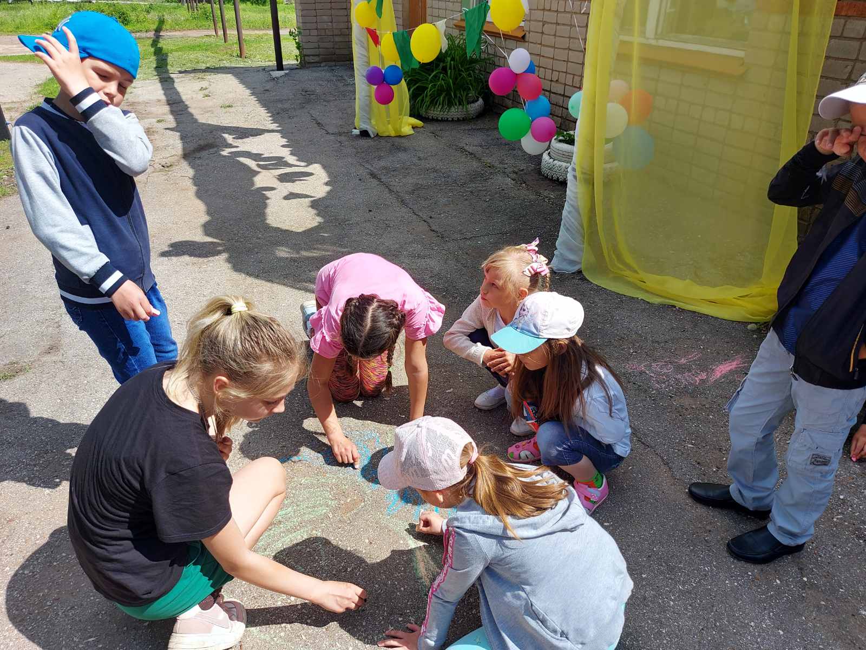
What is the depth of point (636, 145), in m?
3.496
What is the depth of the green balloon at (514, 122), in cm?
428.1
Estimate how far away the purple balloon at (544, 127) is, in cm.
419.1
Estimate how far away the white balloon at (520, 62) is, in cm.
422.7
